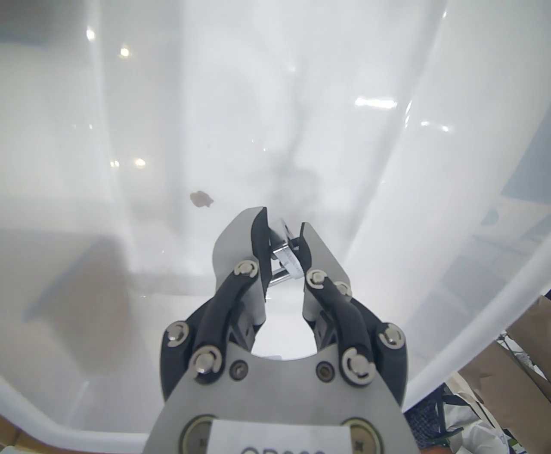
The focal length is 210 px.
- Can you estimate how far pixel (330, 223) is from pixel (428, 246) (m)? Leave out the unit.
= 0.111
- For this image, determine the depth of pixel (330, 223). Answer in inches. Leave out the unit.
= 6.5
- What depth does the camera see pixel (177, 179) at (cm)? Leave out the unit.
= 12.9
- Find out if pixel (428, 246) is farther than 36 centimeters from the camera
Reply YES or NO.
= NO.
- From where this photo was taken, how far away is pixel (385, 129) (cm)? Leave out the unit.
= 13.2
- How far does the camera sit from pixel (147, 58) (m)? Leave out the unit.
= 0.096
